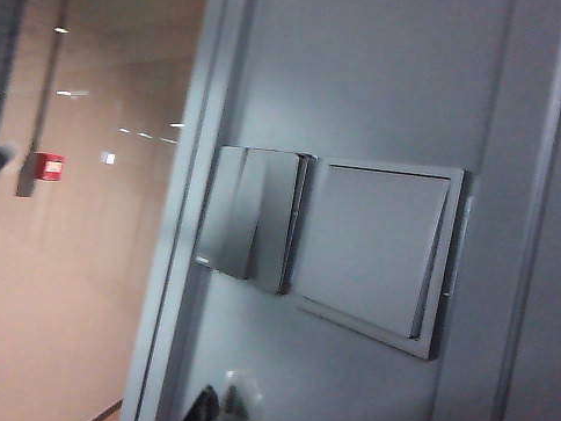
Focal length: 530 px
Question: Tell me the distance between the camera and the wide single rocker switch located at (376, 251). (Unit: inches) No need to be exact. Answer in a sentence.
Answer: The depth is 11 in.

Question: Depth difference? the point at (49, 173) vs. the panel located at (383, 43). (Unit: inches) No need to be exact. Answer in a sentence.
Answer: My estimate is 56 in.

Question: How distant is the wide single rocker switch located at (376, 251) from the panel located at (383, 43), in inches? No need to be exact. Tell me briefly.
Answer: About 5 in, straight-line.

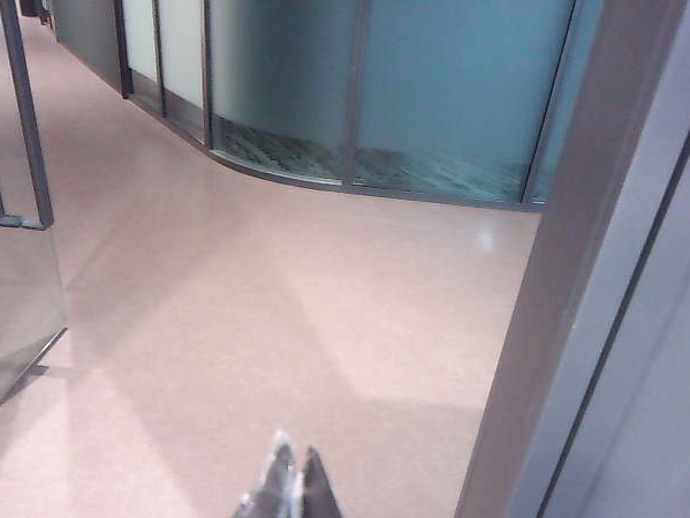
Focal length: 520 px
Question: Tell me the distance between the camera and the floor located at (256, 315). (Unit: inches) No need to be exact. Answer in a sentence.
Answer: The depth is 66 in.

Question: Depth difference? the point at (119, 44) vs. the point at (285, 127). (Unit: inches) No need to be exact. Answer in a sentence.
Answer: My estimate is 38 in.

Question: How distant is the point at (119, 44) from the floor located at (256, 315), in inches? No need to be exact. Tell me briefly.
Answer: About 118 in, straight-line.

